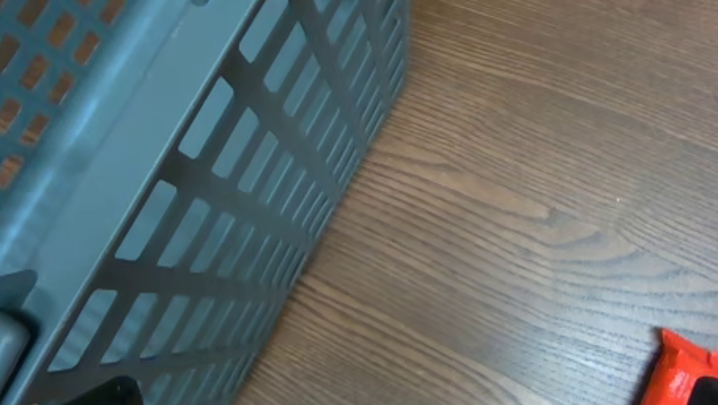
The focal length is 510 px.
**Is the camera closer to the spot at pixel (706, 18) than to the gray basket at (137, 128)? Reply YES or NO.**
NO.

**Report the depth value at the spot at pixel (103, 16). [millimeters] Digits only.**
417

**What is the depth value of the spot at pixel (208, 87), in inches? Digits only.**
4.9

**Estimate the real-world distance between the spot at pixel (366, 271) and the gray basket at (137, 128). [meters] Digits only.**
0.274

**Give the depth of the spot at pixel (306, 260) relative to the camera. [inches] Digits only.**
14.3

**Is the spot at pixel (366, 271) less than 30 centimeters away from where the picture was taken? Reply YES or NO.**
NO.

